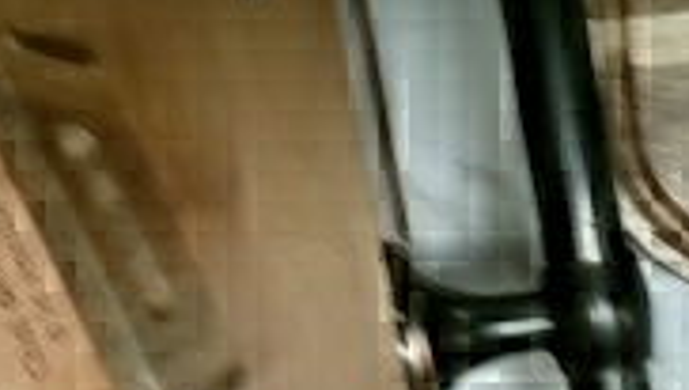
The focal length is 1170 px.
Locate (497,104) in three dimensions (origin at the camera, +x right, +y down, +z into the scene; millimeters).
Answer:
(49, -29, 372)

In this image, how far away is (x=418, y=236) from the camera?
37.8 cm

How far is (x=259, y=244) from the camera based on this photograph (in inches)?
9.99

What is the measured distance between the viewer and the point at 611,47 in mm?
355

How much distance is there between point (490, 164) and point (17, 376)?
0.192m

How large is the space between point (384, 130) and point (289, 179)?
4.99 inches

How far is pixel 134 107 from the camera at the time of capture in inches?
10.04

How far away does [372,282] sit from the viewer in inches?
9.91

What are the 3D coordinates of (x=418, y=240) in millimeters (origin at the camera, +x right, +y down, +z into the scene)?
(24, 15, 378)

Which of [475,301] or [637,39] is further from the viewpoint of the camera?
[637,39]

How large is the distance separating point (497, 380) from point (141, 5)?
0.606 ft

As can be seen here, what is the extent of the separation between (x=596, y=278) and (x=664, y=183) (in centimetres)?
7.7

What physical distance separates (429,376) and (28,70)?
12.2 cm

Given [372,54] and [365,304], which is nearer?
[365,304]

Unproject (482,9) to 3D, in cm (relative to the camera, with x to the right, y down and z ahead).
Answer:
(4.4, -5.9, 37.1)

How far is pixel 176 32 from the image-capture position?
253mm

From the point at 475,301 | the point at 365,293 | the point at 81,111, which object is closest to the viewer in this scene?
the point at 81,111

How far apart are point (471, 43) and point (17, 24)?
0.161 metres

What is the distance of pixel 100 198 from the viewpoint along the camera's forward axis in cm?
21.2

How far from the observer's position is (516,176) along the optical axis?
0.373 metres

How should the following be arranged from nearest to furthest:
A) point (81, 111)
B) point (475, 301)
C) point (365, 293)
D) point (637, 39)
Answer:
point (81, 111) → point (365, 293) → point (475, 301) → point (637, 39)

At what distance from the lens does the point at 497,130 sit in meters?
0.373
